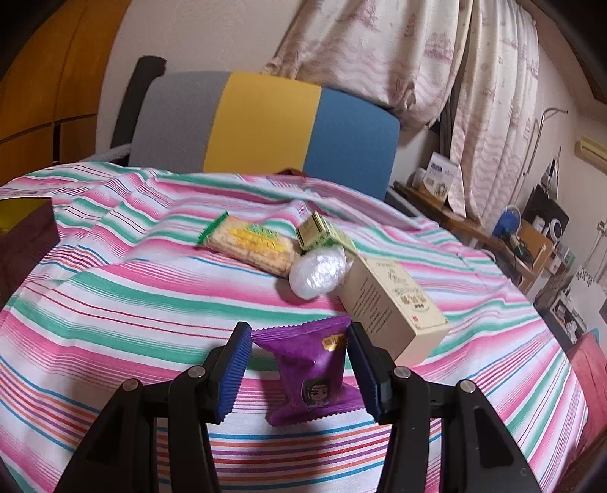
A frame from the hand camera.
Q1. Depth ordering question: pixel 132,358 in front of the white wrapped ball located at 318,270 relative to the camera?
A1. Yes

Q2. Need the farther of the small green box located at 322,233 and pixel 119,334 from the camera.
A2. The small green box located at 322,233

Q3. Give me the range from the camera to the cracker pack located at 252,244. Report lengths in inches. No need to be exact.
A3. 9 inches

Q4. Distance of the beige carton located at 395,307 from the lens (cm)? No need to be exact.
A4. 16 centimeters

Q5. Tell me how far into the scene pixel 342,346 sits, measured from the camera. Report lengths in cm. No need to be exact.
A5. 11 centimeters

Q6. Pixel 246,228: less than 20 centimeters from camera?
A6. No

